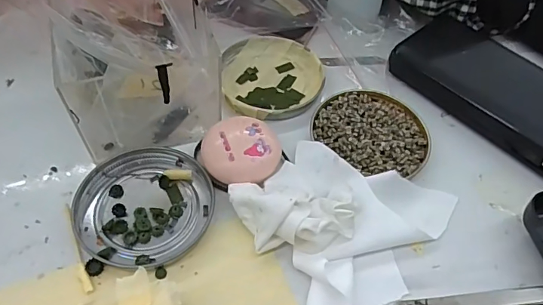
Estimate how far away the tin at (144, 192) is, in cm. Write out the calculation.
Opposite edges: (71, 207), (214, 207)
Real span ≈ 8.6 cm
Apparent span = 214 - 71 = 143 px
Focal length ≈ 450 px
Distance = focal length * real span / apparent span = 450 * 8.6 / 143 = 27.1 cm
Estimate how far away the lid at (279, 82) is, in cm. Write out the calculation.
Opposite edges: (221, 77), (325, 77)
Real span ≈ 7.8 cm
Apparent span = 325 - 221 = 104 px
Distance = focal length * real span / apparent span = 450 * 7.8 / 104 = 33.8 cm
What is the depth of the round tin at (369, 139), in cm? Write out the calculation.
Opposite edges: (311, 134), (428, 134)
Real span ≈ 8.0 cm
Apparent span = 428 - 311 = 117 px
Distance = focal length * real span / apparent span = 450 * 8.0 / 117 = 30.8 cm
